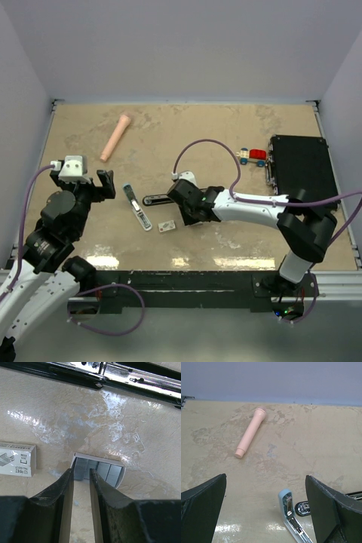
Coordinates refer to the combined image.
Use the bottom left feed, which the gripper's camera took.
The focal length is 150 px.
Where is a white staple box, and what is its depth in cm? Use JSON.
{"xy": [8, 459], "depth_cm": 15.4}
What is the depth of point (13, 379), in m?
0.142
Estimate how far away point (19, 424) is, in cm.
15.7
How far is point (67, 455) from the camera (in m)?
0.169
